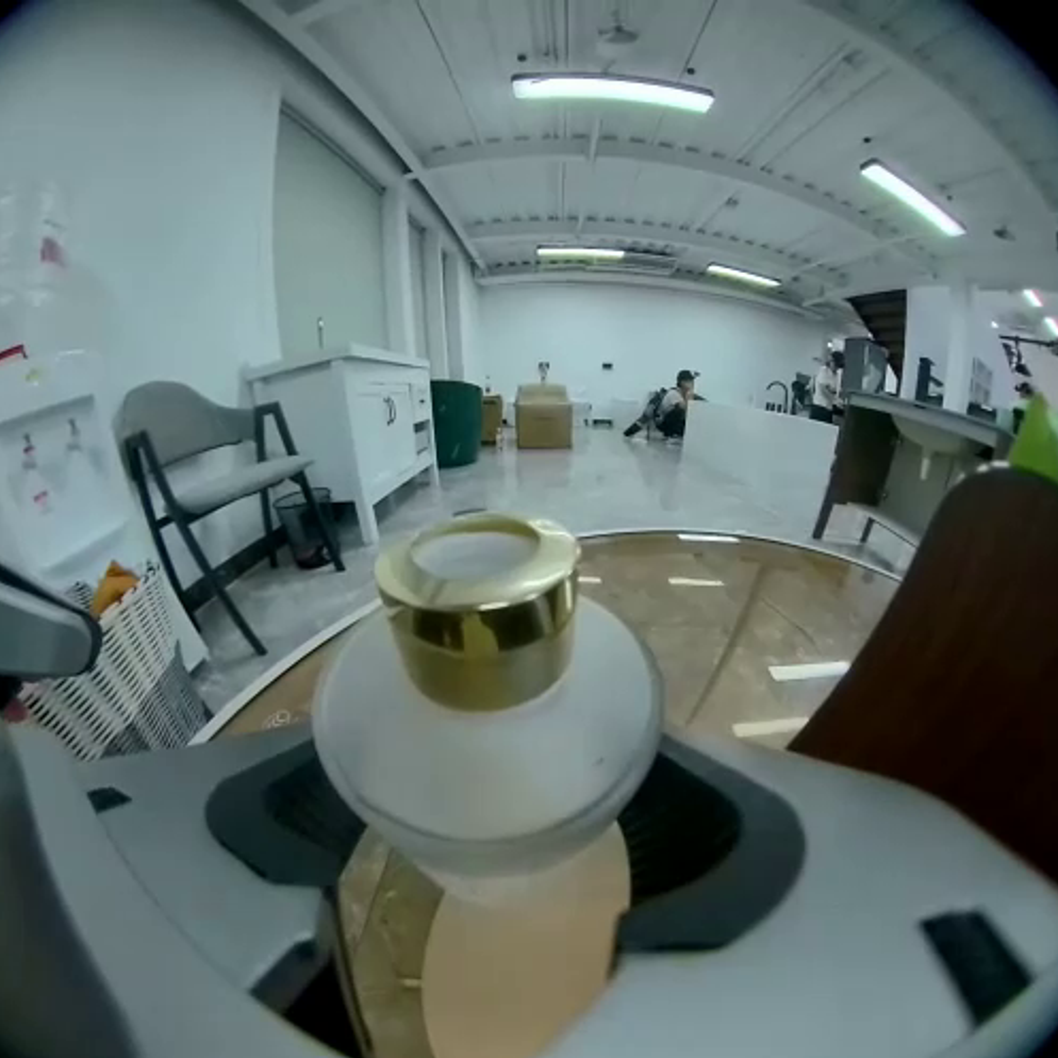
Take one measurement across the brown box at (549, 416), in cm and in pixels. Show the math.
Real size: about 56.3 cm
Endpoints: (516, 416), (571, 416)
Size in the image = 571 - 516 = 55 px
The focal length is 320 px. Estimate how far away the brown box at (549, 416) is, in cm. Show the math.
Depth = focal length * real size / size in the image = 320 * 56.3 / 55 = 327.6 cm
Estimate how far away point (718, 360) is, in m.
4.42
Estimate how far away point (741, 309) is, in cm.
392.1
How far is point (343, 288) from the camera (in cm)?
172.3
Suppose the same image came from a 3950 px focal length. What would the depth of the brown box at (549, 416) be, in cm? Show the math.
Depth = focal length * real size / size in the image = 3950 * 56.3 / 55 = 4043.4 cm
